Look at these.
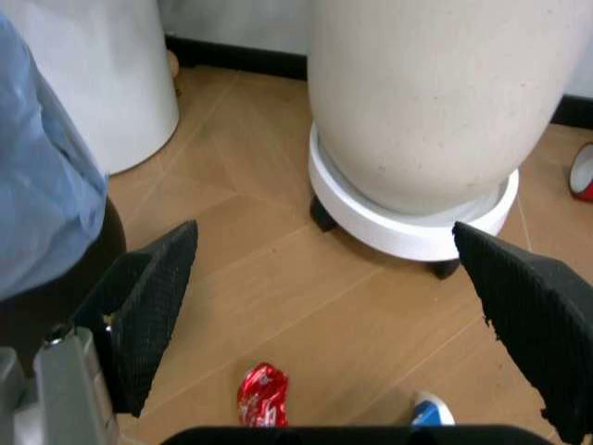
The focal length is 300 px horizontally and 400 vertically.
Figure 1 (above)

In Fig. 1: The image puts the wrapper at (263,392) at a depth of 38.9 cm.
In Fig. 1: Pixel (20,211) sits 18.7 cm from the camera.
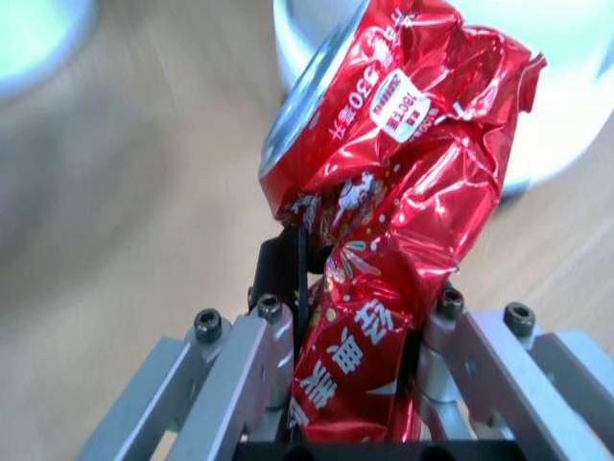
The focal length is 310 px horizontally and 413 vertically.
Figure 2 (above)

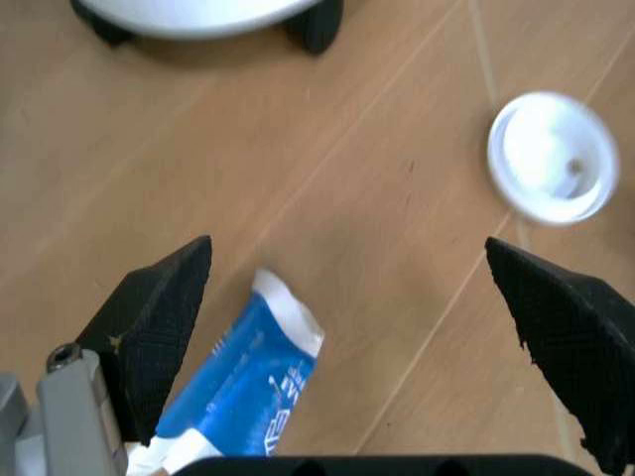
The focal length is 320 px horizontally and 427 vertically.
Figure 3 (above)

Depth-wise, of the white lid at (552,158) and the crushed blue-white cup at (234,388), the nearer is the crushed blue-white cup.
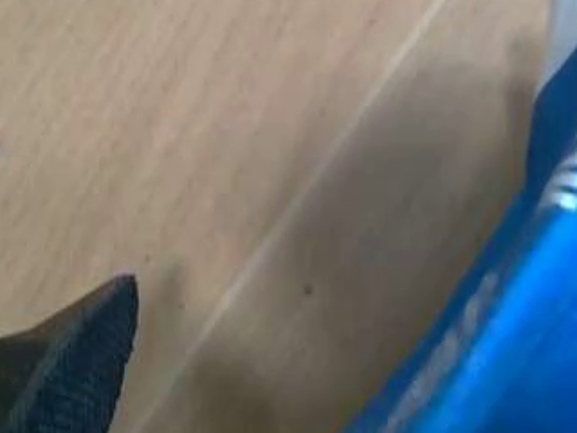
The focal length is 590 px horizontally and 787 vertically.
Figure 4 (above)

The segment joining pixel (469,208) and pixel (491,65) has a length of 3.2 cm.
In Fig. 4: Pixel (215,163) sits 16.2 cm from the camera.
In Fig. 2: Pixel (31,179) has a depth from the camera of 43.2 cm.
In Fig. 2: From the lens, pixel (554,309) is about 30.0 cm away.
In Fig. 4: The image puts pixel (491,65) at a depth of 15.5 cm.
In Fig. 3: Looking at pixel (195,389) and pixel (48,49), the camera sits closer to pixel (195,389).
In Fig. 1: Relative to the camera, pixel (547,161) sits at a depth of 72.0 cm.
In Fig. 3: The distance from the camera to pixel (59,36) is 36.4 cm.
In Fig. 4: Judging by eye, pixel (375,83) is 16.0 cm from the camera.
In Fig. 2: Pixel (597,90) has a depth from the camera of 25.2 cm.
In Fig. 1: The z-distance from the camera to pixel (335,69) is 41.8 cm.
